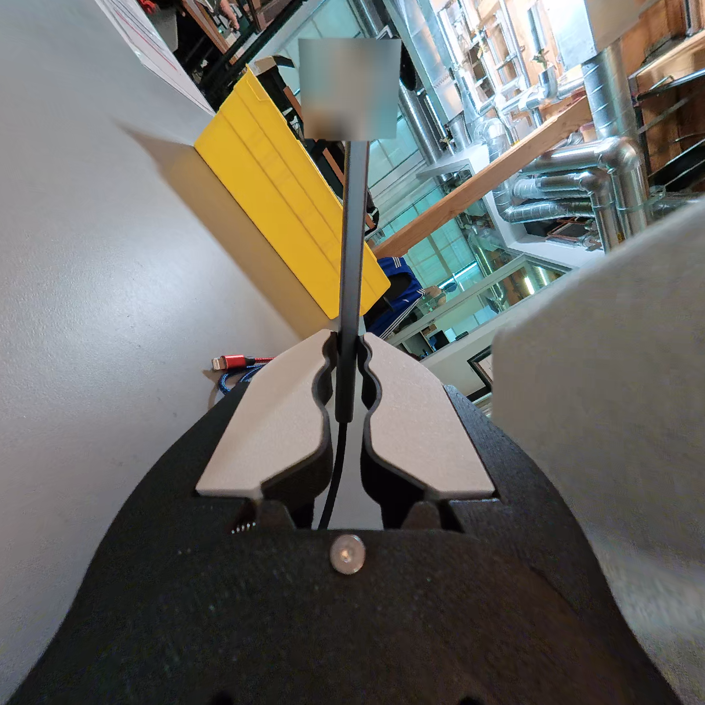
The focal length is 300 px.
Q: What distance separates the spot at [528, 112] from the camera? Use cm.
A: Looks like 327.2 centimeters.
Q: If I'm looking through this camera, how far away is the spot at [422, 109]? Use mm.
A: The spot at [422, 109] sits about 4890 millimeters away.
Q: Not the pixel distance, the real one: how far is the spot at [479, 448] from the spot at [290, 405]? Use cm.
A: 5.2 centimeters
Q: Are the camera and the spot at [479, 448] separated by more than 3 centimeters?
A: yes
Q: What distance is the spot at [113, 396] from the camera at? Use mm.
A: That's 111 millimeters.
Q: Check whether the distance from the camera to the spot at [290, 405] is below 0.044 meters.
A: no
